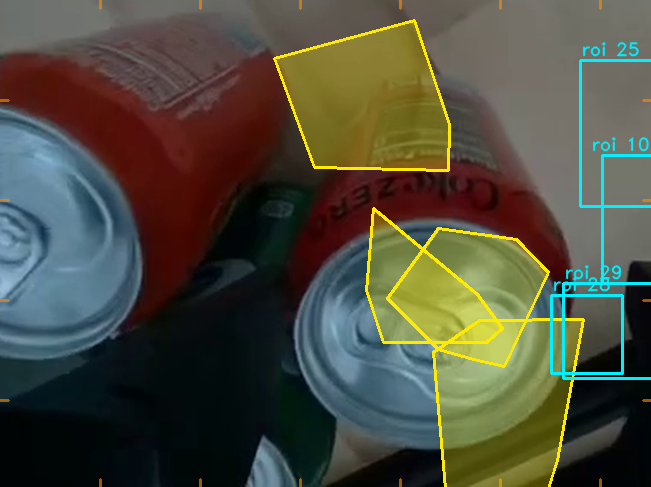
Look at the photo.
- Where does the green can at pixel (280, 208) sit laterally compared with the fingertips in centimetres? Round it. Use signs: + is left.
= 5
